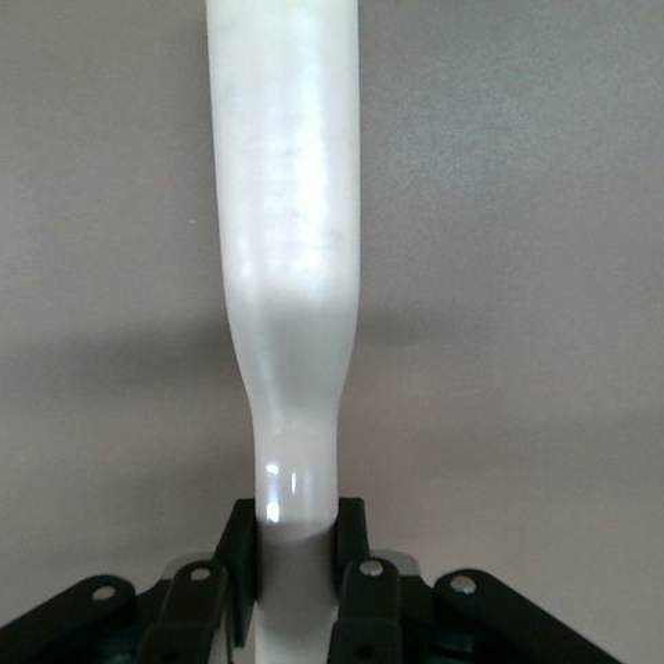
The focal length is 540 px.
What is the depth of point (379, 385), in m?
0.217
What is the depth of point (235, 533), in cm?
13.8
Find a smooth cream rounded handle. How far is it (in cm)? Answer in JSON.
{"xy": [282, 54], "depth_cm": 13.2}
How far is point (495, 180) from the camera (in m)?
0.201
